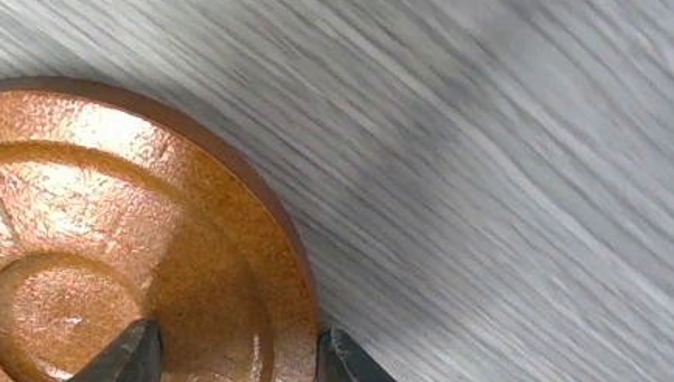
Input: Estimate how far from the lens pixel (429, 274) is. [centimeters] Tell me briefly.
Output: From the viewpoint of this photo, pixel (429, 274) is 14.4 cm away.
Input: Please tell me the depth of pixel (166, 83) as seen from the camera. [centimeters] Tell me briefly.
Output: From the lens, pixel (166, 83) is about 12.7 cm away.
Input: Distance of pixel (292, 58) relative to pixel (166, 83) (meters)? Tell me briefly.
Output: Pixel (292, 58) lies at a distance from pixel (166, 83) of about 0.024 m.
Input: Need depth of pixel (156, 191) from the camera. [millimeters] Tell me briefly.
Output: The depth of pixel (156, 191) is 128 mm.
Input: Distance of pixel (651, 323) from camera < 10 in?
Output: yep
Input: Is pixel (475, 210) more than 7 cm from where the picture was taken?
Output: yep
